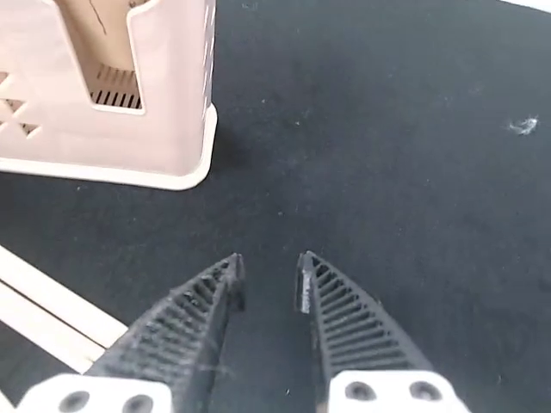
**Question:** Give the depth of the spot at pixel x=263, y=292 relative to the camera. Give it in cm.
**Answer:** 18.9cm, roughly.

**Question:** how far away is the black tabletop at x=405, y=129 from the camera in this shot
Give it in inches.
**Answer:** Maybe 9.7in.

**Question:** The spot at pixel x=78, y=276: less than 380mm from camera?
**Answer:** yes

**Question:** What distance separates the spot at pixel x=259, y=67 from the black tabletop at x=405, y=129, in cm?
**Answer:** My estimate is 10.3cm.

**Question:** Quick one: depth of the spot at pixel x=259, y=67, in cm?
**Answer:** The camera is 26.0cm from the spot at pixel x=259, y=67.

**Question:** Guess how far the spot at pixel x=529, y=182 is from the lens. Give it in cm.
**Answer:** The depth is 23.9cm.

